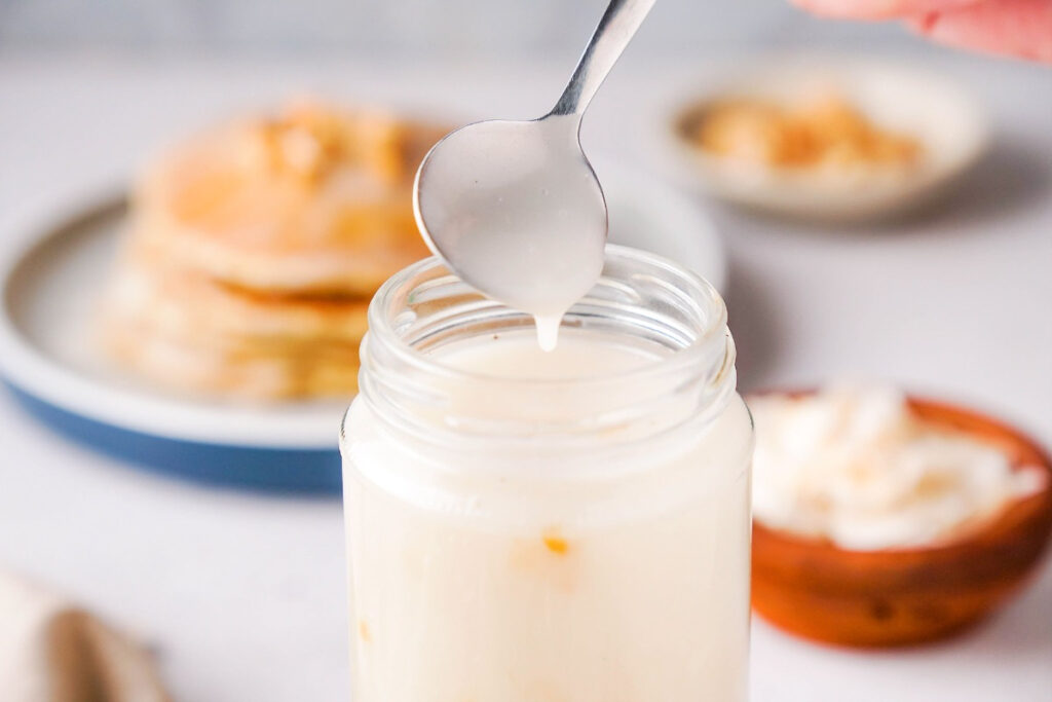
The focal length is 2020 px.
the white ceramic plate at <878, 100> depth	759 mm
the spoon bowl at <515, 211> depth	359 mm
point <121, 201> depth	692 mm
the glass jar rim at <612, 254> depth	375 mm
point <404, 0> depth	853 mm
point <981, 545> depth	442 mm
